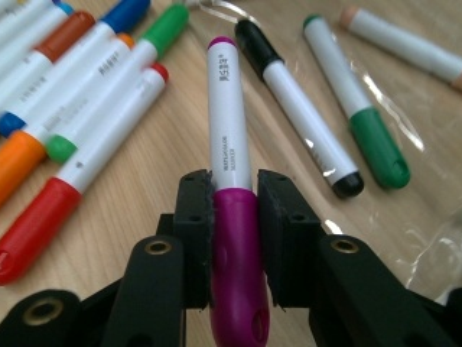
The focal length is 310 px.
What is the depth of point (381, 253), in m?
0.154
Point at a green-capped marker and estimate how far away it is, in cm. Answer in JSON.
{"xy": [380, 152], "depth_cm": 16.8}
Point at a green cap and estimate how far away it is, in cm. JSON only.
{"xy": [168, 25], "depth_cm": 19.9}
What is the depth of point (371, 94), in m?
0.206
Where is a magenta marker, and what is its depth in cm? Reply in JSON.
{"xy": [238, 310], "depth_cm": 8.2}
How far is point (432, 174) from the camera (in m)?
0.180
